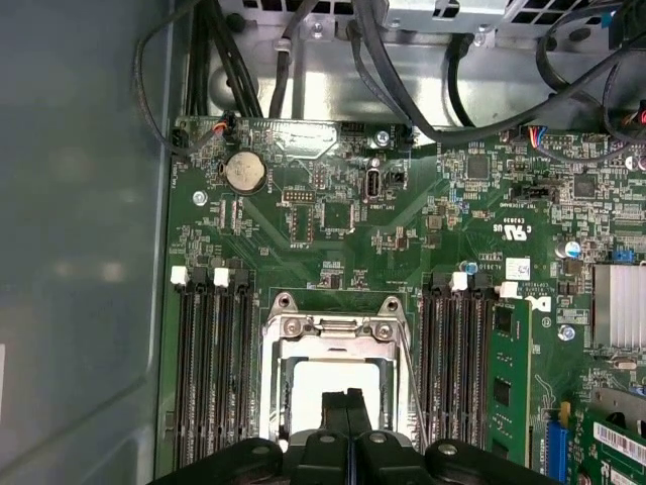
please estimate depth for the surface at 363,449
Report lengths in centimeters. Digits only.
10.4

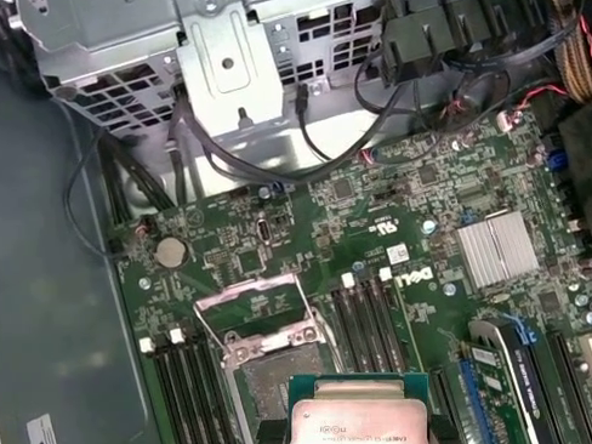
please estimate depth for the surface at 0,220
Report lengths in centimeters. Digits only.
22.9

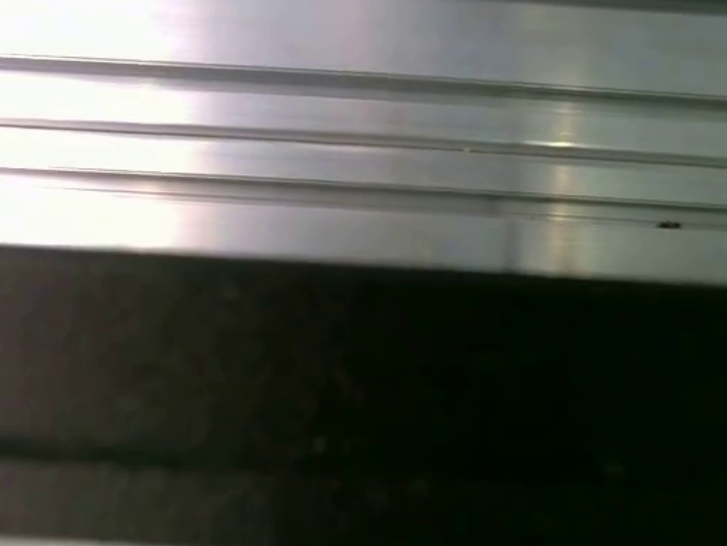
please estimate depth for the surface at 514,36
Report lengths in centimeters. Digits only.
20.2

